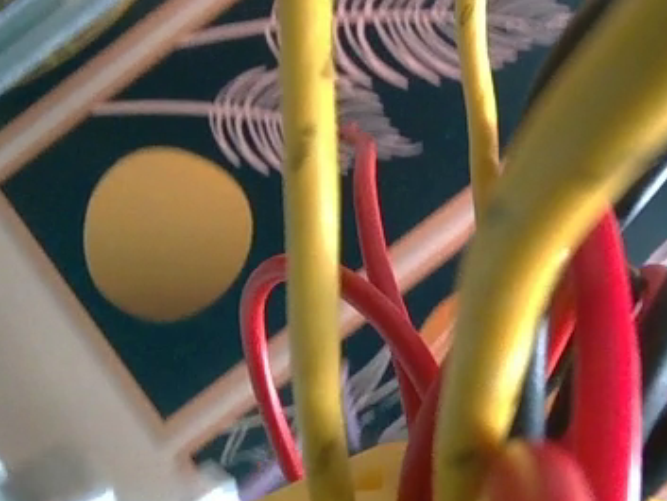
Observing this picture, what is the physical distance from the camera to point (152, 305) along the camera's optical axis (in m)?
0.804

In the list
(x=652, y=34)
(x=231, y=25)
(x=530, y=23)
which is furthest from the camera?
(x=231, y=25)

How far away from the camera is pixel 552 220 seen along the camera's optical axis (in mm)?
48

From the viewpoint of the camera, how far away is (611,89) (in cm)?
4.2

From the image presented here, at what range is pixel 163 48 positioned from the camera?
2.638 ft

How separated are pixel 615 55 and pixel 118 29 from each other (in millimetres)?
838

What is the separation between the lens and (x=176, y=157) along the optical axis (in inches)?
31.55

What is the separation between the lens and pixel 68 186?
0.822 metres

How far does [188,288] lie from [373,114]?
0.856ft

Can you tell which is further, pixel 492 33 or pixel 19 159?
pixel 19 159

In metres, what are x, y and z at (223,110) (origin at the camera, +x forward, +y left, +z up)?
(0.793, 0.112, 0.146)

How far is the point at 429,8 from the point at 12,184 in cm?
47.5

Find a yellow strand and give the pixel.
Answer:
(316, 227)

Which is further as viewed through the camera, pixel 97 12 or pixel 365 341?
pixel 97 12

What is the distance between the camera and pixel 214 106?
794mm

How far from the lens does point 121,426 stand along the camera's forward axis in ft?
2.641

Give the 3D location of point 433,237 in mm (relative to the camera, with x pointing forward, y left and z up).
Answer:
(749, -102, 14)

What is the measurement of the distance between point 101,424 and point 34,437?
0.071 metres
